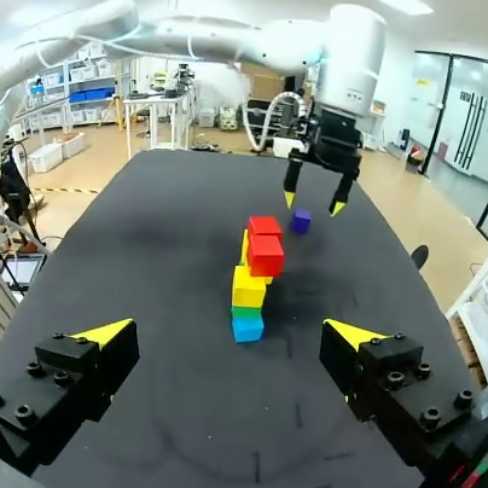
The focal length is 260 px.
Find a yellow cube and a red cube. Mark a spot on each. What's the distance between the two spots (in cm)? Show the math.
Yellow cube: pixel (248, 294), depth ~ 24.7 cm
Red cube: pixel (263, 251), depth ~ 23.9 cm
Offset in the image plane ~ 4.5 cm
Depth offset = 24.7 - 23.9 = 0.8 cm
Distance = sqrt(offset in the image plane**2 + depth offset**2) = sqrt(4.5**2 + 0.8**2) = 4.6 cm
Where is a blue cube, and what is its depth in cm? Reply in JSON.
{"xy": [248, 327], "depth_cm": 27.0}
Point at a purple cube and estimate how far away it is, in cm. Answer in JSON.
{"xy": [301, 218], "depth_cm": 46.1}
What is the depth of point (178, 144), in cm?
269.8
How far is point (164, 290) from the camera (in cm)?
33.4
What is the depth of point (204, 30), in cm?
30.1
